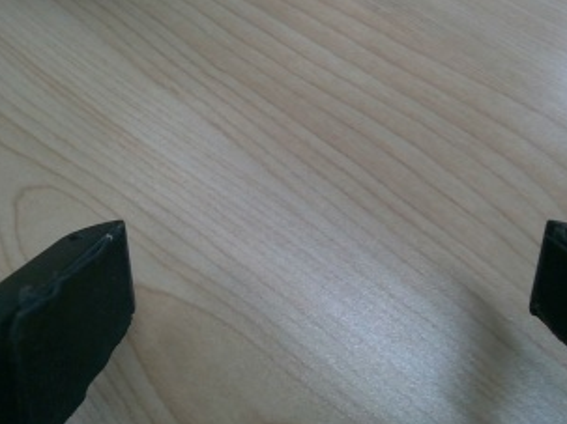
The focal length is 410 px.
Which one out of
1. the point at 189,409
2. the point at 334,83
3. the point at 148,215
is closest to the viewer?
the point at 189,409

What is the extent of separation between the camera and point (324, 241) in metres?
0.117

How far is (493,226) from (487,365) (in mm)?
40

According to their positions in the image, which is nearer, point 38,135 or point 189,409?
point 189,409

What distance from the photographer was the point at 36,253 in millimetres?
117

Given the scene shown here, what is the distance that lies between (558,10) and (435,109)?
82 mm

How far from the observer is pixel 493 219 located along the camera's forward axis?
11.9 cm

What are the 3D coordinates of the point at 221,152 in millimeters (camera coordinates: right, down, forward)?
(-20, -19, 133)

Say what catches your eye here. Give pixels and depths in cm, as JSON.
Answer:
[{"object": "table", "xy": [348, 154], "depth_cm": 13.1}]

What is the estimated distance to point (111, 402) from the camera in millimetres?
98

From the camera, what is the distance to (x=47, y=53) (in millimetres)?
157

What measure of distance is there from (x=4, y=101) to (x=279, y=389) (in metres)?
0.135

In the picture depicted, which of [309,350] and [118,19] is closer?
[309,350]

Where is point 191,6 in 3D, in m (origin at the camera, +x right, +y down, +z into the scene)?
(-0.038, -0.085, 0.168)

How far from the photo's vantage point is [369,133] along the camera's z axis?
0.443 feet

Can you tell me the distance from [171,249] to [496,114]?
0.117 meters

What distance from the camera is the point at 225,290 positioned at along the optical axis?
4.36 inches

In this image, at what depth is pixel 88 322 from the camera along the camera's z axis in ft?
0.240
